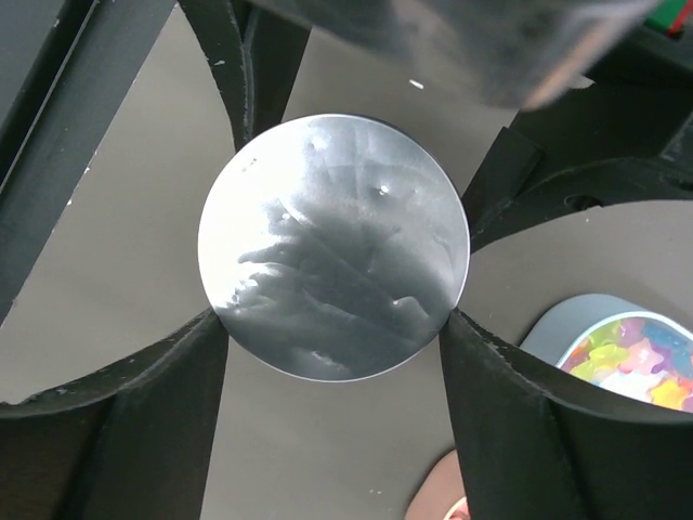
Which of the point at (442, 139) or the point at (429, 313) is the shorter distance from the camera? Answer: The point at (429, 313)
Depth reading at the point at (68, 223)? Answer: Approx. 22.2 centimetres
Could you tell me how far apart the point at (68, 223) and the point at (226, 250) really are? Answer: Approx. 14.6 centimetres
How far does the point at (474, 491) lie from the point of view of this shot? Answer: Approx. 11.0 centimetres
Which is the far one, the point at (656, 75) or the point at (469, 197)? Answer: The point at (469, 197)
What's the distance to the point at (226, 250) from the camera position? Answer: Approx. 12.9 centimetres
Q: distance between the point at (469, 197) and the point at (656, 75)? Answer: Approx. 8.7 centimetres
